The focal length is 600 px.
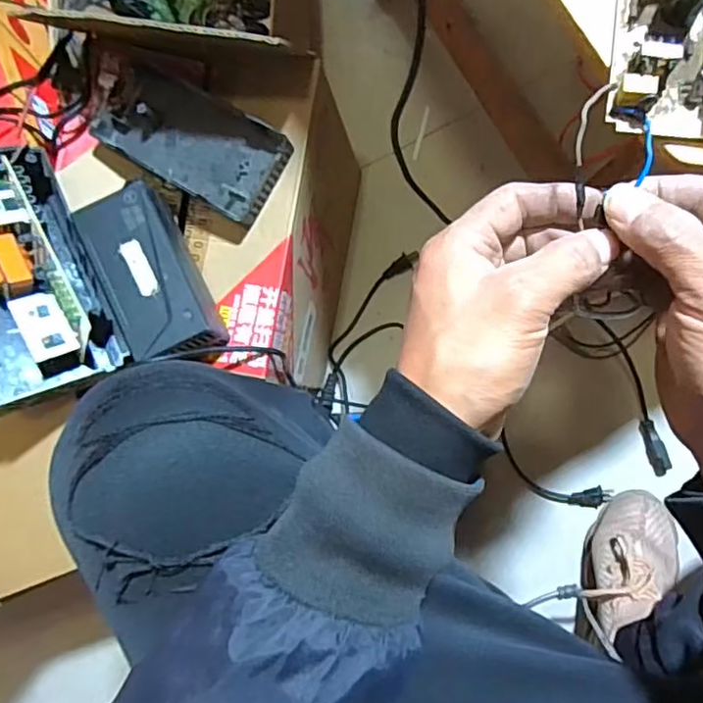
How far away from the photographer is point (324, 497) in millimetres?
253

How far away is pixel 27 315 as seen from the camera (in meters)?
0.527

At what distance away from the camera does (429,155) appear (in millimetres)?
838

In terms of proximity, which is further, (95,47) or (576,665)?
(95,47)

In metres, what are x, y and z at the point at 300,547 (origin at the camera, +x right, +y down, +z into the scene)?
(-0.019, 0.081, 0.254)

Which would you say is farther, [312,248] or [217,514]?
[312,248]

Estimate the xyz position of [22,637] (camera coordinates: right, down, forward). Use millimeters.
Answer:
(-461, 410, 939)

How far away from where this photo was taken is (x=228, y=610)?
0.252 metres

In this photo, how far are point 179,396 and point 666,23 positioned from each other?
29.0cm

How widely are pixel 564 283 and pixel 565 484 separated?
58.5 centimetres

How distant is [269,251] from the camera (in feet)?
1.900

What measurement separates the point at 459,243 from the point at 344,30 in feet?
2.426

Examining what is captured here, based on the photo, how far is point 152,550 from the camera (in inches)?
11.71

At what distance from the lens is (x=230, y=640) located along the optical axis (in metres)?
0.243

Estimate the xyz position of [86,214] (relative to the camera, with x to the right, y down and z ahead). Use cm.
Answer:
(-22.1, -11.8, 54.9)

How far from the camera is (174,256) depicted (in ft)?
1.782

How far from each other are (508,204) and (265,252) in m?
0.339

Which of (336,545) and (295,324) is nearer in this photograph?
(336,545)

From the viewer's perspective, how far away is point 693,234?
227 millimetres

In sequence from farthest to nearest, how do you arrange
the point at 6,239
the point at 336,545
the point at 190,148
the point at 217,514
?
the point at 190,148 > the point at 6,239 > the point at 217,514 > the point at 336,545

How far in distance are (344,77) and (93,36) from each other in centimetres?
38.3

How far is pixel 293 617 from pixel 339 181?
1.919 ft

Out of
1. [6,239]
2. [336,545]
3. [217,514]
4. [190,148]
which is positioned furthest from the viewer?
[190,148]
